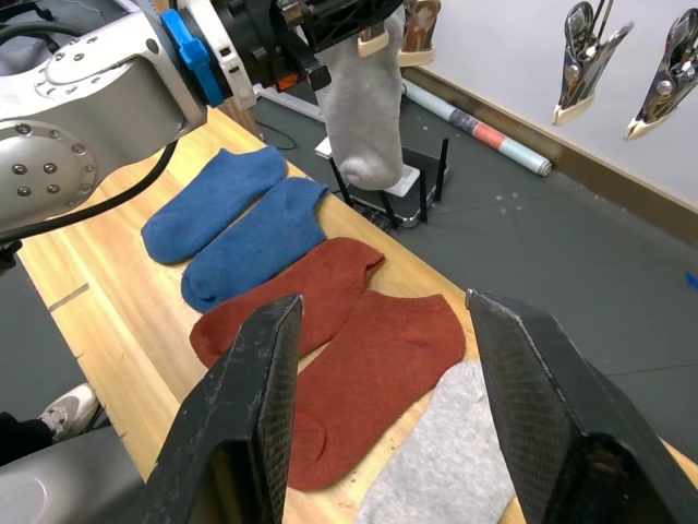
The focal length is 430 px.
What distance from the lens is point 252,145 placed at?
1.672ft

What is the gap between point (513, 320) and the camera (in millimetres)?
78

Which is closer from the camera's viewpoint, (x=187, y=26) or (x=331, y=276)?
(x=187, y=26)

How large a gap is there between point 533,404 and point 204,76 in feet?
0.712

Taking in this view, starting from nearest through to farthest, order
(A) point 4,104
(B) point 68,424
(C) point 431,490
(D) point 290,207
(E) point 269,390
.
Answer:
(E) point 269,390 → (A) point 4,104 → (C) point 431,490 → (D) point 290,207 → (B) point 68,424

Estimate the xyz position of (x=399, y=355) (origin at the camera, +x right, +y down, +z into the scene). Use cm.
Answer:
(4.1, 7.8, 34.8)

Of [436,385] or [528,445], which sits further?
[436,385]

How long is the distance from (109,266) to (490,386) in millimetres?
456

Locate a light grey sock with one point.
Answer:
(364, 109)

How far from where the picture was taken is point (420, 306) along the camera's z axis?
1.182ft

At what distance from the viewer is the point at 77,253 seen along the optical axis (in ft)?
1.526

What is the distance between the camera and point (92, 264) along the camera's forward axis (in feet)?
1.489

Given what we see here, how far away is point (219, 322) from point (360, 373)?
0.436ft

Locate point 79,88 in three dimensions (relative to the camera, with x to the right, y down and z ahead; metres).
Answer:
(-0.123, -0.077, 0.192)

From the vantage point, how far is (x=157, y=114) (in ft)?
0.718

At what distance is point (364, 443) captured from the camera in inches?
12.38

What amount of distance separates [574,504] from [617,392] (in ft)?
0.058

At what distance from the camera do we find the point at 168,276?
43.0 centimetres
